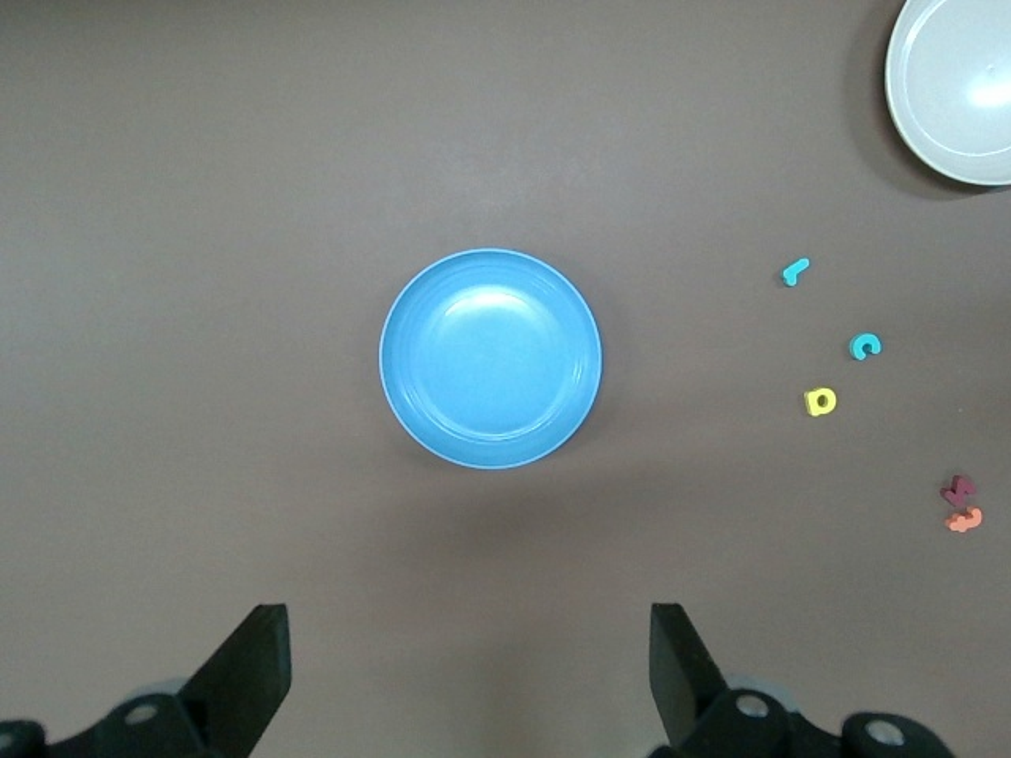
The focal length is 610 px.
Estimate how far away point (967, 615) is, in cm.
59.3
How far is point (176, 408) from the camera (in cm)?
57.5
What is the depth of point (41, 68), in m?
0.533
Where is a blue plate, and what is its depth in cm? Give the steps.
Pixel: (490, 346)
Opposite edges: (379, 359), (601, 359)
Span in the image = 601 - 379 = 222 px
Actual span: about 19.6 cm
Depth = focal length * actual span / span in the image = 610 * 19.6 / 222 = 53.9 cm
